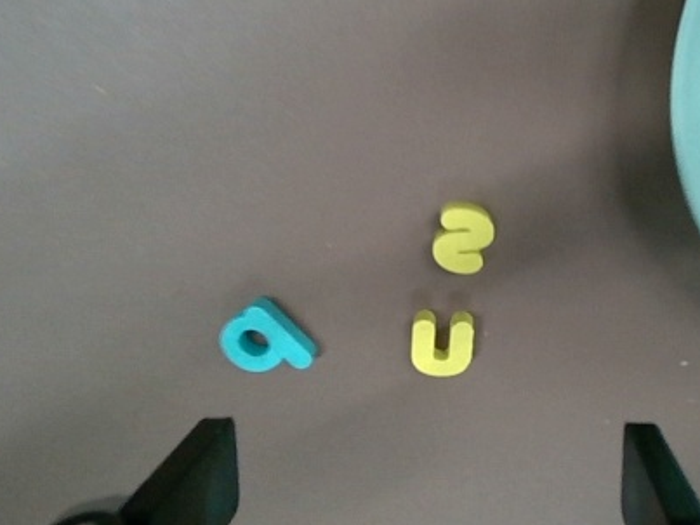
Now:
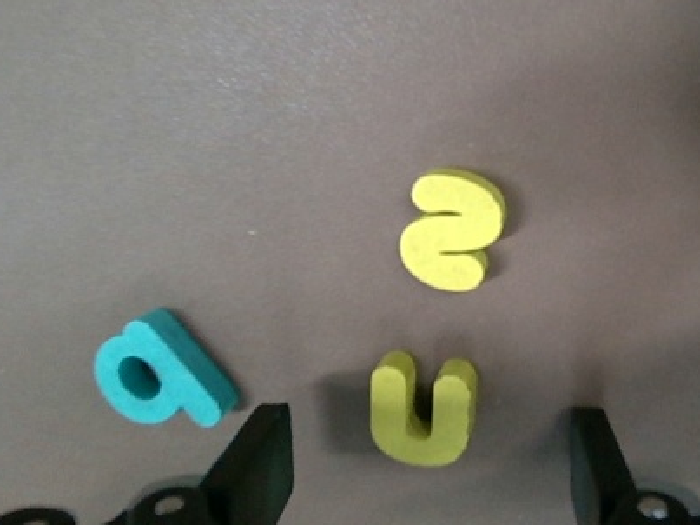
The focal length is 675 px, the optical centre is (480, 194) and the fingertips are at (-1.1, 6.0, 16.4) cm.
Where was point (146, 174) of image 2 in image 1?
[255, 211]
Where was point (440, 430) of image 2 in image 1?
[454, 354]
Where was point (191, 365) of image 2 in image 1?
[291, 332]
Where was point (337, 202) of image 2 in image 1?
[387, 223]
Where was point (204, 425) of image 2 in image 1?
[300, 367]
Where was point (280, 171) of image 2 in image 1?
[348, 206]
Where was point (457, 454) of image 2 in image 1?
[465, 367]
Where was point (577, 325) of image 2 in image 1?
[530, 286]
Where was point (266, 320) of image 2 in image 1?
[339, 299]
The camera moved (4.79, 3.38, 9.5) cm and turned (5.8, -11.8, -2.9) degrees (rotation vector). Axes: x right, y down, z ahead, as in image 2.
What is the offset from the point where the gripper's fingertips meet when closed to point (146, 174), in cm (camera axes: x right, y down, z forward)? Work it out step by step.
In image 1: (255, 211)
Lens distortion: small
With the camera's turn undone = (255, 211) rotated by (-5.8, 11.8, 2.9) degrees = (398, 270)
Parallax in x = 398 - 146 = 252 px
Pixels from centre = 398 - 480 = -82 px
Depth = (focal length * move right - pixels from centre * move ahead) / parallax = (675 * 4.79 - (-82) * 9.5) / 252 = (3233.25 - (-779)) / 252 = 4012.25 / 252 = 15.9 cm
Right of the camera = (x - centre x) * depth / focal length = (146 - 480) * 15.9 / 675 = -7.9 cm
Down from the camera = (y - centre y) * depth / focal length = (174 - 194) * 15.9 / 675 = -0.5 cm
From the fingertips = (right, down, depth) - fingertips = (-7.9, -0.5, 15.9) - (-1.1, 6.0, 16.4) = (-6.8, -6.5, -0.5) cm
If I closed now, would that point be between the fingertips? no
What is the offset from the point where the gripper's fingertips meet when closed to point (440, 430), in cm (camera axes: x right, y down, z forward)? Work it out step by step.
In image 1: (454, 354)
Lens distortion: small
With the camera's turn undone = (454, 354) rotated by (-5.8, 11.8, 2.9) degrees = (585, 433)
Parallax in x = 585 - 440 = 145 px
Pixels from centre = 585 - 480 = 105 px
Depth = (focal length * move right - pixels from centre * move ahead) / parallax = (675 * 4.79 - 105 * 9.5) / 145 = (3233.25 - 997.5) / 145 = 2235.75 / 145 = 15.4 cm
Right of the camera = (x - centre x) * depth / focal length = (440 - 480) * 15.4 / 675 = -0.9 cm
Down from the camera = (y - centre y) * depth / focal length = (430 - 194) * 15.4 / 675 = 5.4 cm
From the fingertips = (right, down, depth) - fingertips = (-0.9, 5.4, 15.4) - (-1.1, 6.0, 16.4) = (0.2, -0.6, -1.0) cm
If I closed now, would that point be between the fingertips? yes
